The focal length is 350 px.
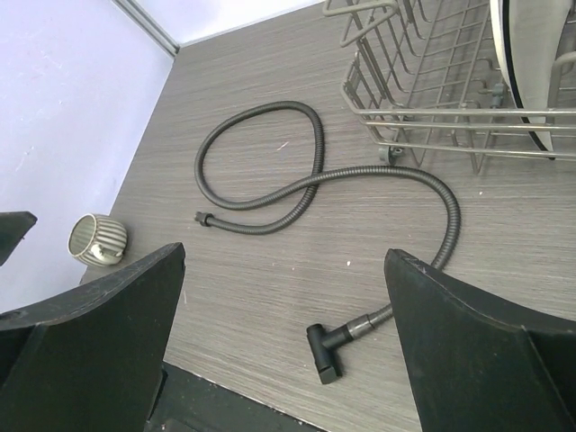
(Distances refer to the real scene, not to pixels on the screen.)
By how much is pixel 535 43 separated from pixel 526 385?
32.5 cm

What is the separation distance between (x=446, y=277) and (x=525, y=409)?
46 mm

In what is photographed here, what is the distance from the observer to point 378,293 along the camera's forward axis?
0.409 meters

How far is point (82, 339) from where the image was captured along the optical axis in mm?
78

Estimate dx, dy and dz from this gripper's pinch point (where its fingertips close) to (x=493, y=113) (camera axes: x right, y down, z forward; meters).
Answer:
(0.156, -0.094, 0.113)

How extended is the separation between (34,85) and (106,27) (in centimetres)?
22.3

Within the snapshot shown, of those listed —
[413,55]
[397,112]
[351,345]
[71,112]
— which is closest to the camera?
[397,112]

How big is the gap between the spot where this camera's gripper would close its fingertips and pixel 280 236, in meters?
0.364

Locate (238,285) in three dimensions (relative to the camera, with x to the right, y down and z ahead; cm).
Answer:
(-7.5, 10.3, 51.7)

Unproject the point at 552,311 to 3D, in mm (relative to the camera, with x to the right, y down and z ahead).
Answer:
(243, 89, 323)

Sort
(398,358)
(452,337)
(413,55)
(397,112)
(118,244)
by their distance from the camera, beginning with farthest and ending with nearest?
(118,244), (413,55), (398,358), (397,112), (452,337)

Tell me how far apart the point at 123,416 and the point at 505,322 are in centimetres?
10.1

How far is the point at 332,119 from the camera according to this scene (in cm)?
54.8

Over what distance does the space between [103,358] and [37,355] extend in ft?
0.081

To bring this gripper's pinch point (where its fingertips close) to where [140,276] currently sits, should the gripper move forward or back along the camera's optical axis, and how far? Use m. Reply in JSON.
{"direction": "back", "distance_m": 0.041}

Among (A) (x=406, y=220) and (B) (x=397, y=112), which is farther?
(A) (x=406, y=220)

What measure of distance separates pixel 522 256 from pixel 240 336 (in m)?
0.351

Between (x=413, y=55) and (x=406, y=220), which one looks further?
(x=413, y=55)

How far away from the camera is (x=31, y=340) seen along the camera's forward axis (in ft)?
0.206

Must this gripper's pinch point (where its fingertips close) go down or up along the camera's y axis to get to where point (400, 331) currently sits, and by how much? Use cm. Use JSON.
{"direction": "down", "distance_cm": 2.4}

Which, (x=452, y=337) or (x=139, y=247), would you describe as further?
(x=139, y=247)

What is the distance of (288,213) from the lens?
19.96 inches

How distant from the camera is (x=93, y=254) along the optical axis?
2.038 feet

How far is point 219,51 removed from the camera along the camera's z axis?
0.798 meters

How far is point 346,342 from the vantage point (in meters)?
0.392

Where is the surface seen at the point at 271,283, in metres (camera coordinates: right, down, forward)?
(-0.025, 0.095, 0.489)

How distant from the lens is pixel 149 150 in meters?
0.786
